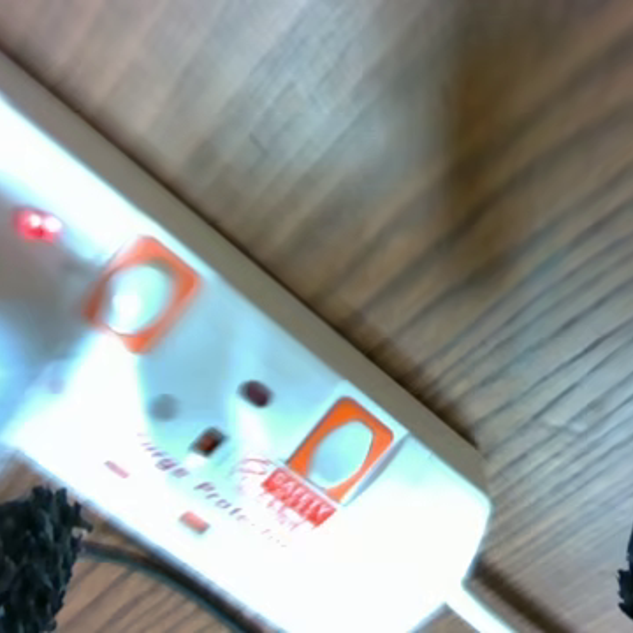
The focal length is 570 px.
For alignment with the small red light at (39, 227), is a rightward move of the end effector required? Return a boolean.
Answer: false
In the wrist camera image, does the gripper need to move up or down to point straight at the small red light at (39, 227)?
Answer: up
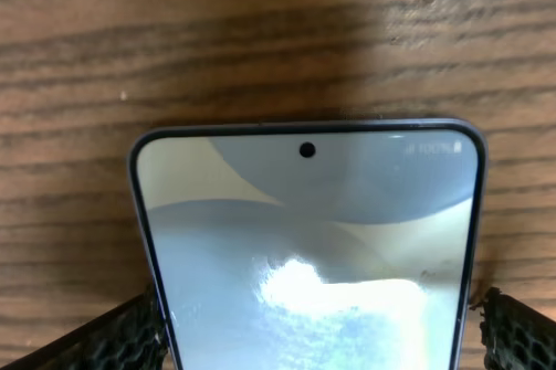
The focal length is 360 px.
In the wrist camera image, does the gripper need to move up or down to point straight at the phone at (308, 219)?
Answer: up
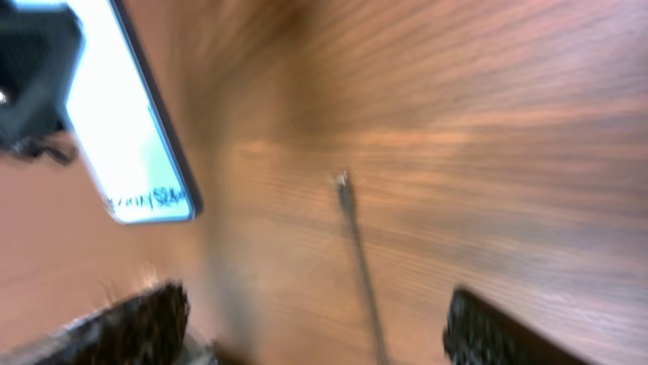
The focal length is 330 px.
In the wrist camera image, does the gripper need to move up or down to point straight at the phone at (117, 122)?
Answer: up
